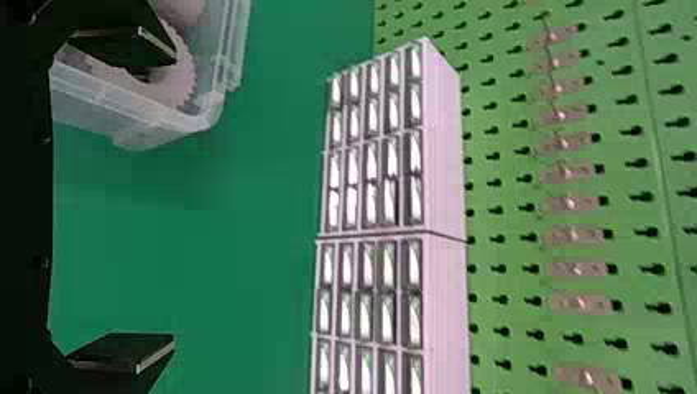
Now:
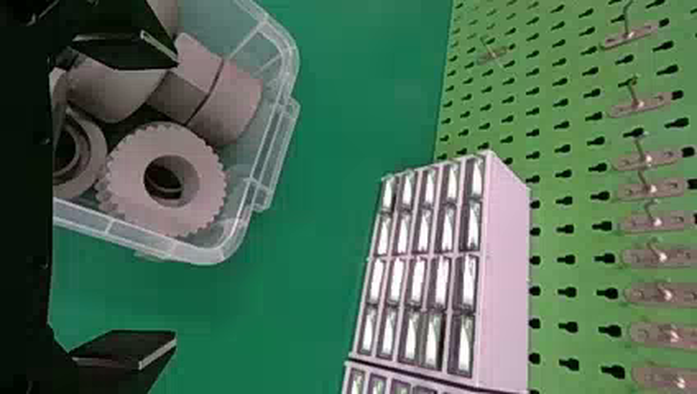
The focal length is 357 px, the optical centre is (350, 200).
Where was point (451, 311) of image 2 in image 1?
[402, 177]
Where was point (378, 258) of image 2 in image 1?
[334, 149]
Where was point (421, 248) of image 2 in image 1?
[372, 132]
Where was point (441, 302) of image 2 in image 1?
[393, 173]
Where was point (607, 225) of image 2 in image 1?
[522, 98]
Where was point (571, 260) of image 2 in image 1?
[495, 131]
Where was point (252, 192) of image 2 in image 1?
[222, 69]
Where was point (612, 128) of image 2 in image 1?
[525, 14]
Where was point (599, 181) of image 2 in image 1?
[515, 61]
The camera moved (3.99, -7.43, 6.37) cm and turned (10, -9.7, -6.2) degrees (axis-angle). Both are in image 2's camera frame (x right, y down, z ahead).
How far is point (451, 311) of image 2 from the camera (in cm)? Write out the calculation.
Same point in image 1: (402, 177)
Lens distortion: small
Without the rotation = (402, 177) rotated by (-10, 9.7, 6.2) degrees = (465, 249)
Shift in y = 249 - 311 = -62 px
Pixels from centre = 249 - 200 = 49 px
Depth = (focal length * move down - pixels from centre * move ahead) / shift = (357 * (-7.43) - 49 * 6.37) / (-62) = (-2652.51 - 312.13) / (-62) = -2964.64 / (-62) = 47.8 cm
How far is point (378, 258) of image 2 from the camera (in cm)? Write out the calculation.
Same point in image 1: (334, 149)
Lens distortion: small
Without the rotation = (334, 149) rotated by (-10, 9.7, 6.2) degrees = (397, 213)
Shift in y = 213 - 258 = -45 px
Pixels from centre = 213 - 200 = 13 px
Depth = (focal length * move down - pixels from centre * move ahead) / shift = (357 * (-7.43) - 13 * 6.37) / (-45) = (-2652.51 - 82.81) / (-45) = -2735.32 / (-45) = 60.8 cm
